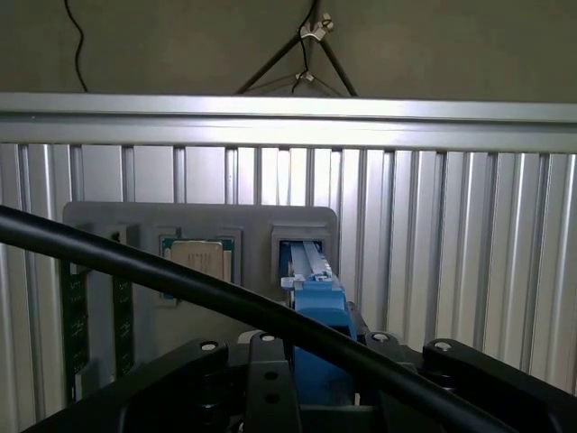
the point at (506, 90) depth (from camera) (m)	1.129
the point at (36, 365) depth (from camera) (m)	0.287
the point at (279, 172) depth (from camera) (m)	0.274
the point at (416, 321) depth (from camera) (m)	0.286
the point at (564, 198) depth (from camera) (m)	0.280
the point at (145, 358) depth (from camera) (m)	0.275
